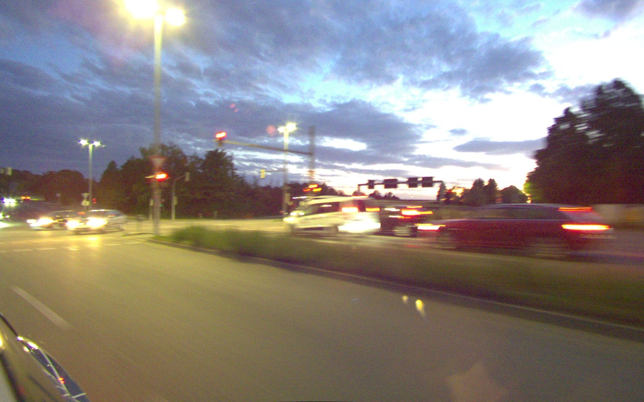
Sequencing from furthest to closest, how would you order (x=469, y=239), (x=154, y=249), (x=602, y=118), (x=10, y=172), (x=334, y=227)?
1. (x=10, y=172)
2. (x=602, y=118)
3. (x=334, y=227)
4. (x=154, y=249)
5. (x=469, y=239)

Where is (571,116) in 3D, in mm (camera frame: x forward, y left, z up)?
(34670, -26333, 8429)

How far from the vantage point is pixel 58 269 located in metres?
8.11

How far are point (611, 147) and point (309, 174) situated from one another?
23.9 meters

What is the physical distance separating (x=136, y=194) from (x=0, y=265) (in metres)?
61.4

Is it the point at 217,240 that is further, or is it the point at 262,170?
the point at 262,170

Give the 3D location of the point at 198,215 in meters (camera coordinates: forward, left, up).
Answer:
(62.75, 22.18, -2.83)

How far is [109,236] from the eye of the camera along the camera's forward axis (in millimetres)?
19805

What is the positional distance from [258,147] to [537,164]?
101 feet

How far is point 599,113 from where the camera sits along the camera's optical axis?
29643 millimetres

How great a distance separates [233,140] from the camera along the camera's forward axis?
2261 centimetres

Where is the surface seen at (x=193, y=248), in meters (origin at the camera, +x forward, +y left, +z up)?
(11.17, 4.12, -1.58)

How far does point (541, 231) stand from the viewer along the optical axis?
8.70m

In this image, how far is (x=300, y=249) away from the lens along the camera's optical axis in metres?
8.36

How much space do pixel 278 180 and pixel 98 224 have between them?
2178 inches

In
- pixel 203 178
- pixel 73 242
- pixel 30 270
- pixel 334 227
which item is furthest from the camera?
pixel 203 178

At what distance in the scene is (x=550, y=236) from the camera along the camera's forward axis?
855 cm

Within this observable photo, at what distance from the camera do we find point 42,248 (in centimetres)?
1318

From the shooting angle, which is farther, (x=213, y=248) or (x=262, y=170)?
(x=262, y=170)

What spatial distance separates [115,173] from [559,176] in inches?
2769

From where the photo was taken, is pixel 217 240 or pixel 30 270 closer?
pixel 30 270

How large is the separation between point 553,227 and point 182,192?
58.7 metres

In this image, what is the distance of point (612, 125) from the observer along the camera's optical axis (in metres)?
28.1
